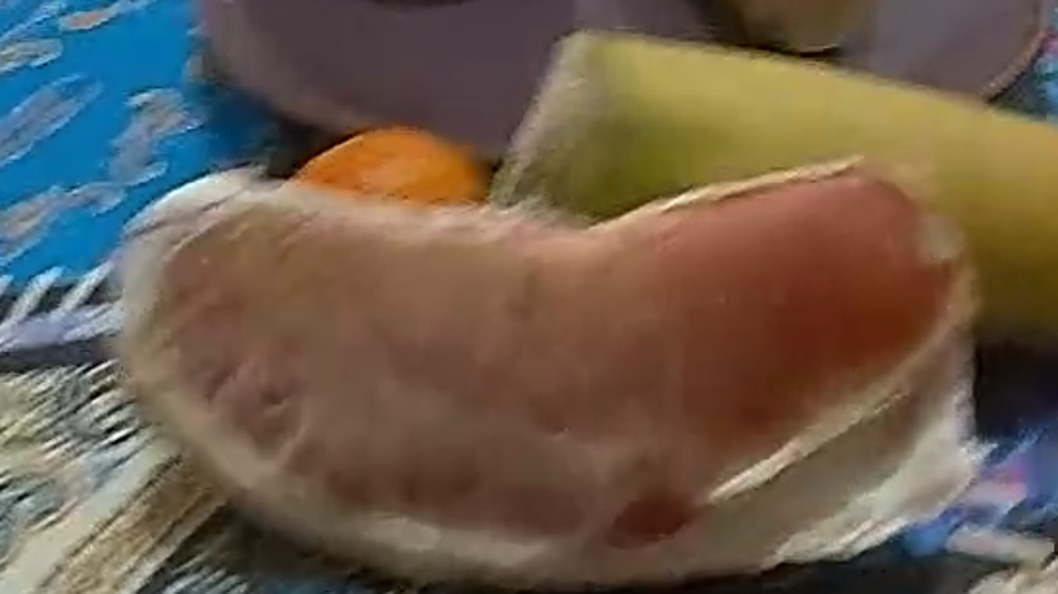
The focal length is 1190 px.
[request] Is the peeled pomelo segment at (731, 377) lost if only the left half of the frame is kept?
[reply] yes
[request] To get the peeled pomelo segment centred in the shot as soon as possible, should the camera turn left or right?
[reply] right
